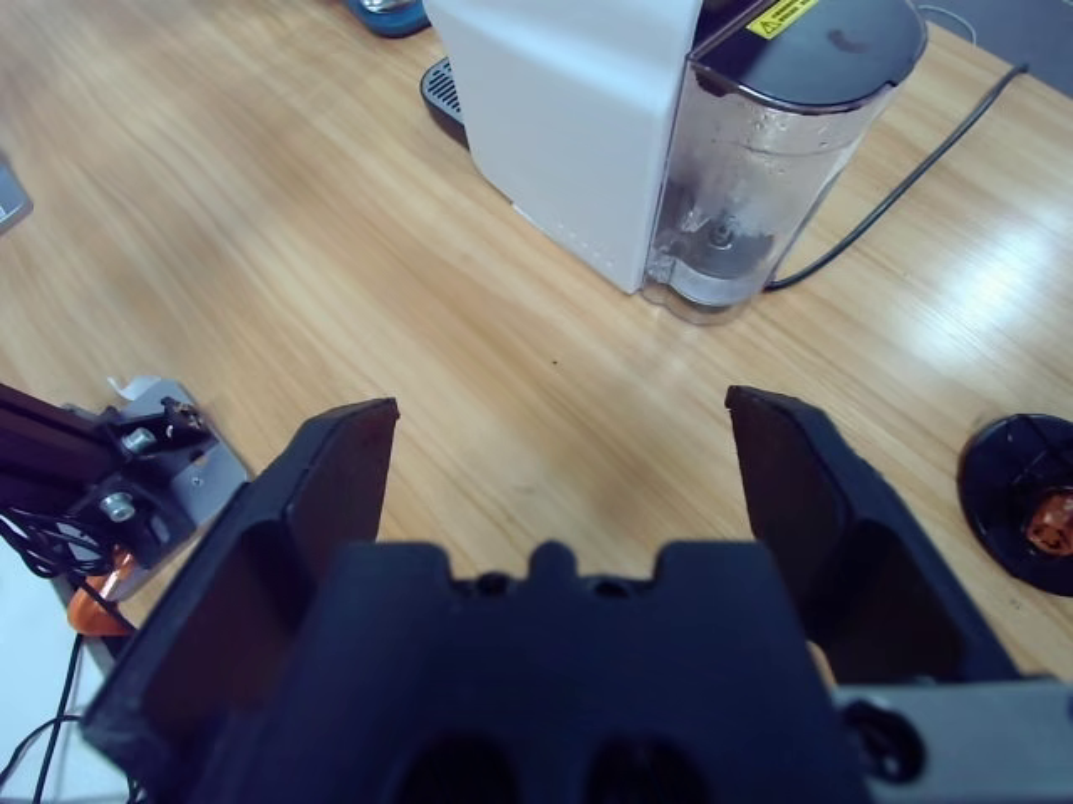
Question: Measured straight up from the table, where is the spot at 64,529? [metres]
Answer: 0.050 meters.

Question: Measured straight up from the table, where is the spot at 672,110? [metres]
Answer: 0.144 meters.

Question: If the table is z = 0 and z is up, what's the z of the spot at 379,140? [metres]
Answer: 0.000 meters.

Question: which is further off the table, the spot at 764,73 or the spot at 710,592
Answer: The spot at 710,592.

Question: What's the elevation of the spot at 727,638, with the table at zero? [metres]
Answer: 0.254 meters.

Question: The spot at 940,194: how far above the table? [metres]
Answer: 0.000 meters.

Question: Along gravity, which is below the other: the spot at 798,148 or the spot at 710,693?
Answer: The spot at 798,148.

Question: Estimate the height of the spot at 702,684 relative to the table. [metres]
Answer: 0.257 meters.

